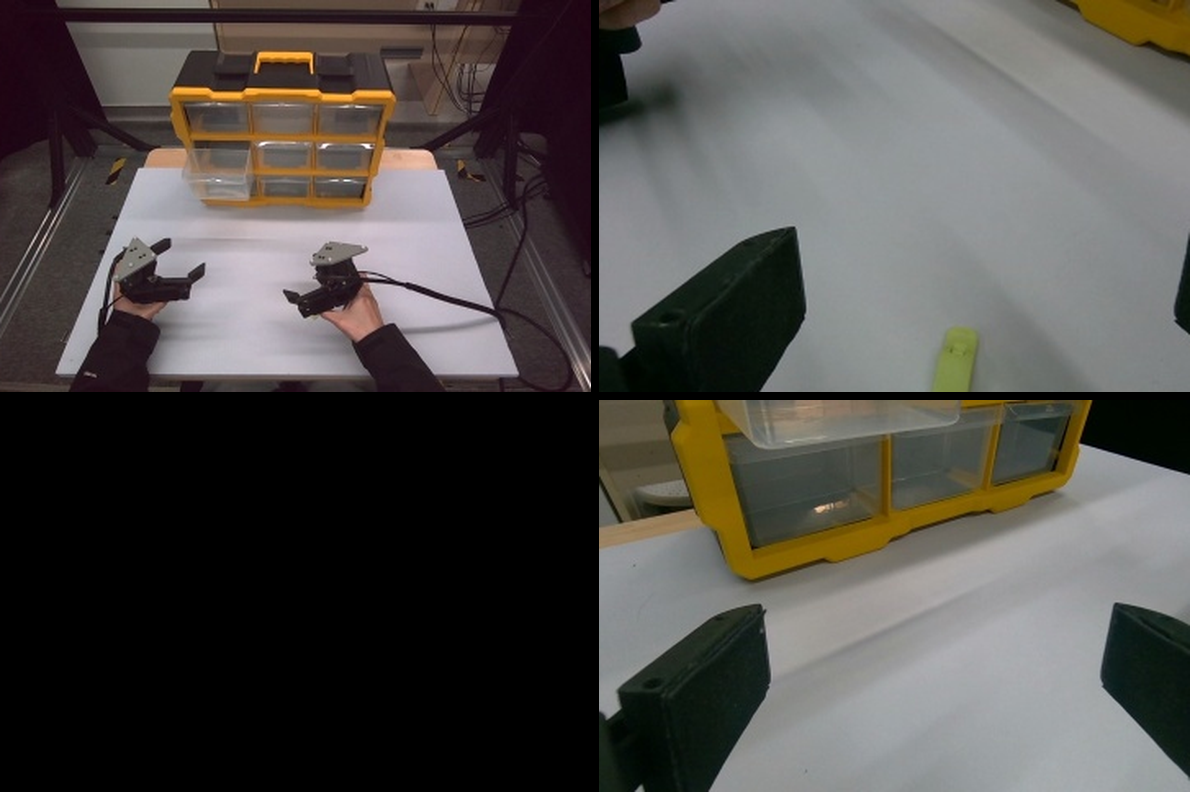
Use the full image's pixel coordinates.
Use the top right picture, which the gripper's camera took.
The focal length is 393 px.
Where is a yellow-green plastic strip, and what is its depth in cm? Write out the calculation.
Location: (953, 378)
Endpoints: (935, 377), (970, 383)
Apparent span = sqrt((970 - 935)**2 + (383 - 377)**2) = 36 px
Actual span ~ 1.3 cm
Distance = focal length * actual span / apparent span = 393 * 1.3 / 36 = 14.2 cm
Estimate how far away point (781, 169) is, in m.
0.227
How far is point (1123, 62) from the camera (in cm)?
26.2
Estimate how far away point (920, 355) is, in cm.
15.8
